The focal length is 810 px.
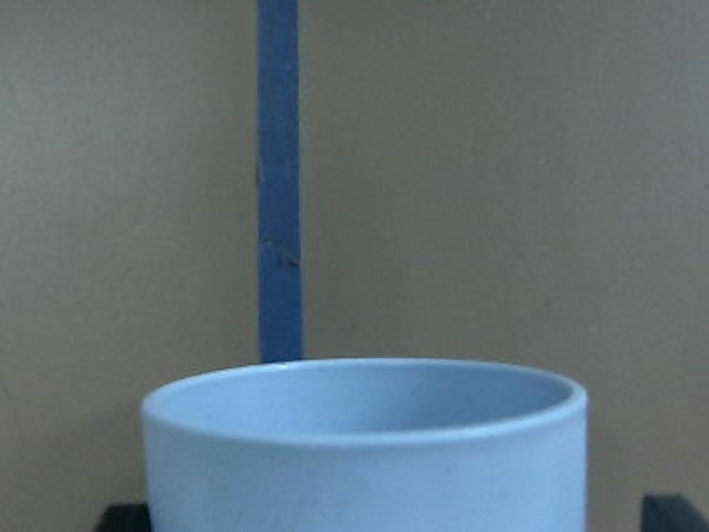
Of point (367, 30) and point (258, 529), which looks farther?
point (367, 30)

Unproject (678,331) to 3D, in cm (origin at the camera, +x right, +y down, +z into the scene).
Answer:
(7.8, 1.6, 19.8)

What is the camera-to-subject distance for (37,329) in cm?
18.2

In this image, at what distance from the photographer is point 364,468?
0.126 meters

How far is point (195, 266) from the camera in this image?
0.613 ft

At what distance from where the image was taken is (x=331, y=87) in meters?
0.193

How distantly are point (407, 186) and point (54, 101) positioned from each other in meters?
0.086

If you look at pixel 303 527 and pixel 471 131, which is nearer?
pixel 303 527

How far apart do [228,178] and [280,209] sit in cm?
1.4

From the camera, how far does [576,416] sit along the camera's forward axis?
170mm

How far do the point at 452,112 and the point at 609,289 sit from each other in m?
0.057

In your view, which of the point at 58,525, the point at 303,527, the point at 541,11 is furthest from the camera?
the point at 541,11

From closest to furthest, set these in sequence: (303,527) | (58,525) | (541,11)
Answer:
(303,527), (58,525), (541,11)

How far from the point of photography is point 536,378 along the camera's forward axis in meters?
0.189

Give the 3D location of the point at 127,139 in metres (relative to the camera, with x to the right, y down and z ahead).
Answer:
(-0.053, -0.030, 0.187)

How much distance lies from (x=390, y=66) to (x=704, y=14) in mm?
82

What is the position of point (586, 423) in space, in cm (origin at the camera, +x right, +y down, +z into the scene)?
(5.5, 3.7, 19.4)

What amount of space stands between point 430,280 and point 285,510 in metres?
0.080

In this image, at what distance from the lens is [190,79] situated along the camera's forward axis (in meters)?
0.190

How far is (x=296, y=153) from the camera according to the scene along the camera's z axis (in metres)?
0.191

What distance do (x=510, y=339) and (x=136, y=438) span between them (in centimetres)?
8.9

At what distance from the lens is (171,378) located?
18.5cm

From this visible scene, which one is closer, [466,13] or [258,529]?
[258,529]
